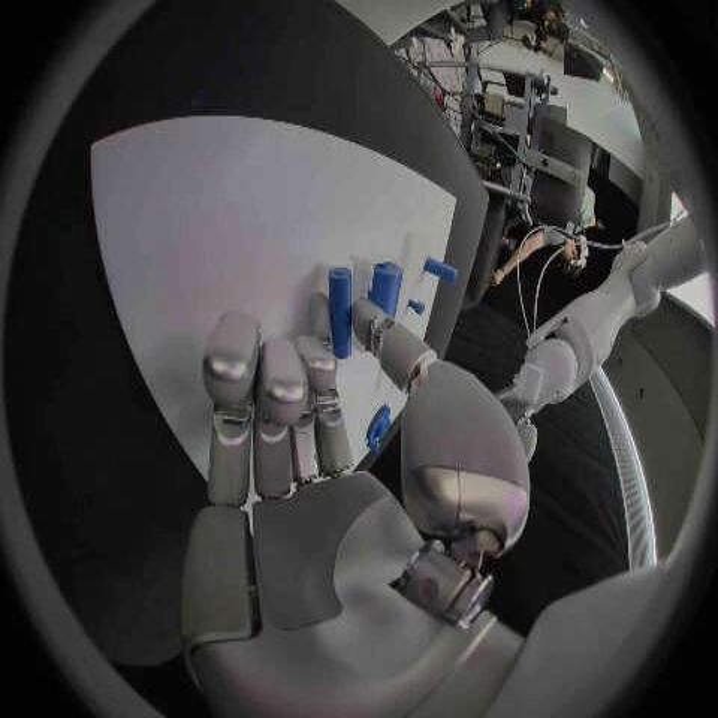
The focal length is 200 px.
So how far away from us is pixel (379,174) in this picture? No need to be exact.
13 cm.
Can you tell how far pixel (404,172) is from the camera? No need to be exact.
15 cm.
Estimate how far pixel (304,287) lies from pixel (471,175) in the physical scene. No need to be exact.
39 cm.
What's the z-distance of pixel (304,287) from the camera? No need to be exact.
12 cm.
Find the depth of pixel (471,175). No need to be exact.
29 cm.
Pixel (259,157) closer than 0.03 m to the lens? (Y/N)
N.
